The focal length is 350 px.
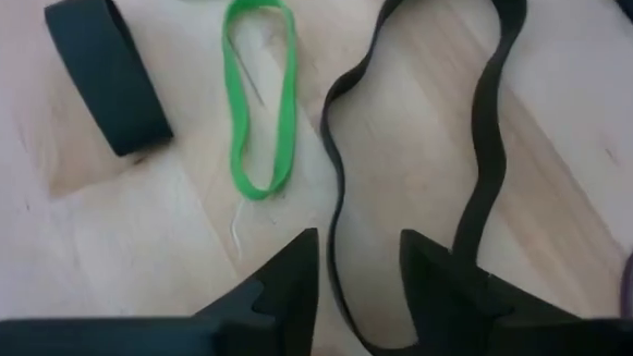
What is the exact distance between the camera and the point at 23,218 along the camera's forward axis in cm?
11.7

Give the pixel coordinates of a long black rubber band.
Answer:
(484, 147)

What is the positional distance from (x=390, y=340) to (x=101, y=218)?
10.3 centimetres

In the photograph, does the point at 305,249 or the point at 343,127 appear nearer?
the point at 305,249

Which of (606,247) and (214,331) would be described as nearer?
(214,331)

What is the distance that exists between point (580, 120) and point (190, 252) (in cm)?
15.2

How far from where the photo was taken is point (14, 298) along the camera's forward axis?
0.367ft

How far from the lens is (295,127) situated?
12.7cm

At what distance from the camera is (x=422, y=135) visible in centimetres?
12.9

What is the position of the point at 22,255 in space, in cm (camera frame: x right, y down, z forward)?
(-9.4, 2.5, 11.4)

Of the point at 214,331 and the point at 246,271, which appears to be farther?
the point at 246,271

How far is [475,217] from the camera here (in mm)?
120

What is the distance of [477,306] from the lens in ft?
0.198

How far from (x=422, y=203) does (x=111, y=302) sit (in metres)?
0.107

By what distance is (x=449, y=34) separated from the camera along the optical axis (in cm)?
13.8

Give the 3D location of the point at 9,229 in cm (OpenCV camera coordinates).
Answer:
(-9.9, 1.7, 11.6)

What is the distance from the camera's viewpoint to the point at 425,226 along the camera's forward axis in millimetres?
122

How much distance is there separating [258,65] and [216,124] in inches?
1.06
